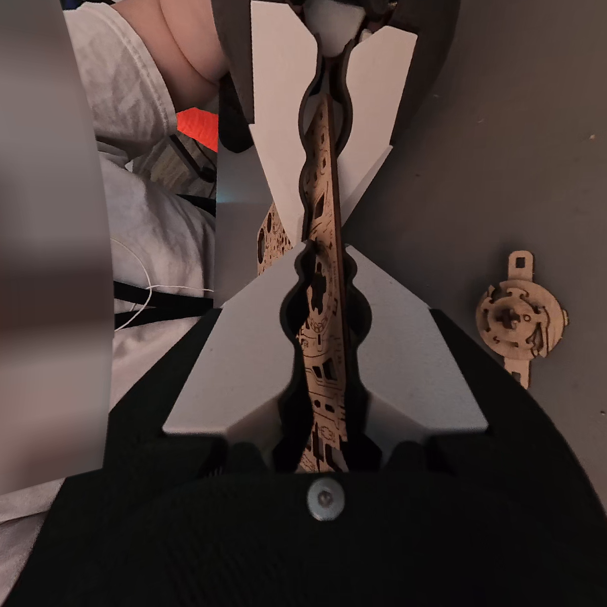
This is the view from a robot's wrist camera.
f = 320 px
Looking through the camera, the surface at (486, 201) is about 14.1 cm away.
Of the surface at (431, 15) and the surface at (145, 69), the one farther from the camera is the surface at (145, 69).
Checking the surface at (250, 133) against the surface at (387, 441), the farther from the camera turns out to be the surface at (250, 133).
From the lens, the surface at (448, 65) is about 15.8 cm away.
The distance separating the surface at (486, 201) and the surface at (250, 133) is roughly 24.9 cm.
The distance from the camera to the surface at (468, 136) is 14.9 cm.
